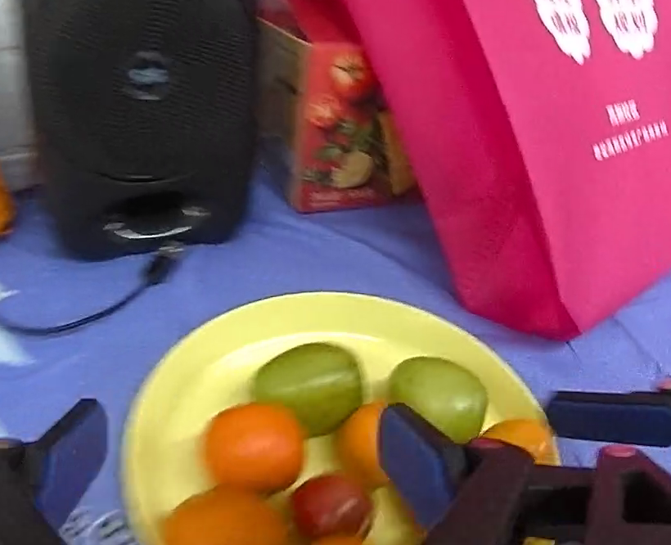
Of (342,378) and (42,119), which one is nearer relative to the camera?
(342,378)

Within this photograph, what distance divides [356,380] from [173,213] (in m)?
0.159

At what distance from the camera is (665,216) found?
39.6 centimetres

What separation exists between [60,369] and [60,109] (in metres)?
0.129

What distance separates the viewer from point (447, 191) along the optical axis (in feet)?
1.079

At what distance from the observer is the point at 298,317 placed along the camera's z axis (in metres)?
0.303

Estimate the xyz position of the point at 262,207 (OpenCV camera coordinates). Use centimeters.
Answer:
(-4.7, -4.2, 39.3)

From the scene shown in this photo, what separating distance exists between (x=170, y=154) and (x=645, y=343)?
304mm

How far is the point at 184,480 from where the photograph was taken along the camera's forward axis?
8.94 inches

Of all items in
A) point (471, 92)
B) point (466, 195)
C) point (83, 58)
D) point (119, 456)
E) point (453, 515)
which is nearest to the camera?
point (453, 515)

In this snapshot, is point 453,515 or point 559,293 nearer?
point 453,515

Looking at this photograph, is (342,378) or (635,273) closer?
(342,378)

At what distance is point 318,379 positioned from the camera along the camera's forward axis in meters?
0.246

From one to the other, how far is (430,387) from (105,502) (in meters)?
0.141

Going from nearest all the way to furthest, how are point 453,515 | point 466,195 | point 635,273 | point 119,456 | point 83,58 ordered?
point 453,515 → point 119,456 → point 83,58 → point 466,195 → point 635,273

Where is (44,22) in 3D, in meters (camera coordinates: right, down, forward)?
(-0.135, -0.121, 0.249)

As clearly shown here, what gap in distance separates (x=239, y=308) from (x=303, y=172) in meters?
0.121

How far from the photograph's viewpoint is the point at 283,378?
24.5 centimetres

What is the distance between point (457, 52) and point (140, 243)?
0.666 ft

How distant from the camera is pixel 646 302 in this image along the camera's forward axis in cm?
38.1

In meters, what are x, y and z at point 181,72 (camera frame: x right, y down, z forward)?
(-0.076, -0.101, 0.289)

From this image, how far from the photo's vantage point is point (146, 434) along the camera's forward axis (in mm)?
230

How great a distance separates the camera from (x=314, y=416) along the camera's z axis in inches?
9.58
